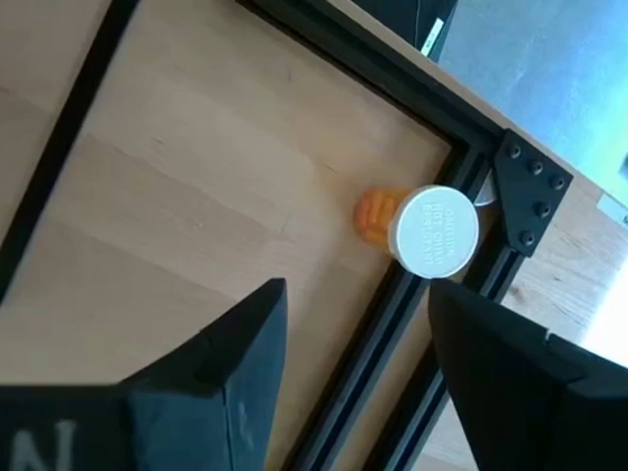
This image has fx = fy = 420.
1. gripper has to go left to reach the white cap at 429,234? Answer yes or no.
No.
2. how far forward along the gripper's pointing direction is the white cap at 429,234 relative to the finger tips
3.7 in.
